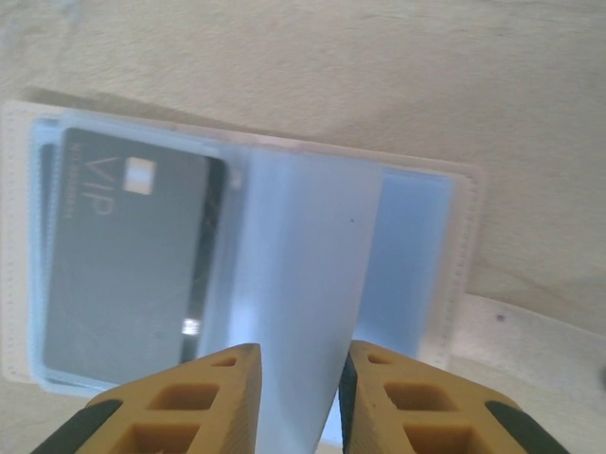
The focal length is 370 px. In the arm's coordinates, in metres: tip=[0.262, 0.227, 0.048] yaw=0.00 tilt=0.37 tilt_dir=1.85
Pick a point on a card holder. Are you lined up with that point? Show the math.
Card holder: pixel (417, 246)
Where the gripper would land: (315, 310)
Offset right in the picture: about 0.033 m
Offset up in the picture: about 0.024 m
Picture right, in the arm's axes = (cos(yaw), sin(yaw)) = (cos(0.00), sin(0.00)) = (1.000, 0.000)
Picture up, in the arm's axes = (-sin(yaw), cos(yaw)) = (0.000, 1.000)
Move = offset right * picture right + offset up * picture up = 0.033 * (1.000, 0.000) + 0.024 * (0.000, 1.000) = (0.033, 0.024) m
New position = tip + move = (0.262, 0.227) + (0.033, 0.024) = (0.295, 0.251) m
Length of the move = sqrt(0.033^2 + 0.024^2) = 0.041 m
Lined up (within 0.02 m)? 0.041 >= 0.02, so no
